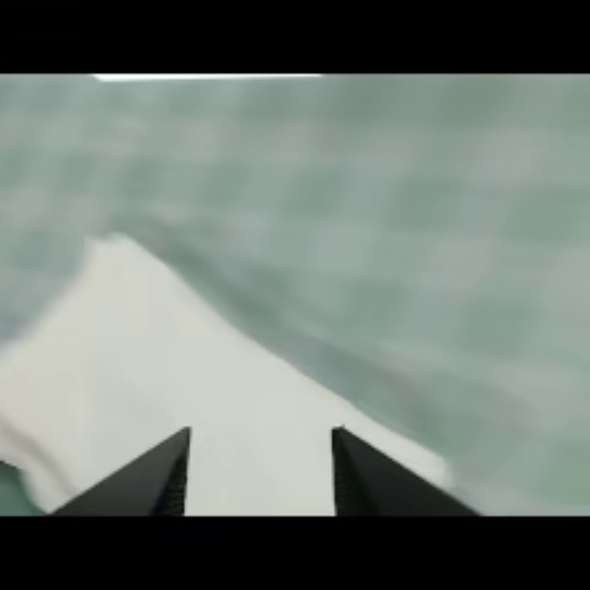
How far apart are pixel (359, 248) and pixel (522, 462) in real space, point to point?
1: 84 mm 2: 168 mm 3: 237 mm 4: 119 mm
2: 168 mm
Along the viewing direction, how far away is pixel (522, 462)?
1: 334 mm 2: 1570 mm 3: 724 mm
1: 334 mm
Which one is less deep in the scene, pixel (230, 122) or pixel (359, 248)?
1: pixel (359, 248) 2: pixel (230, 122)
1: pixel (359, 248)
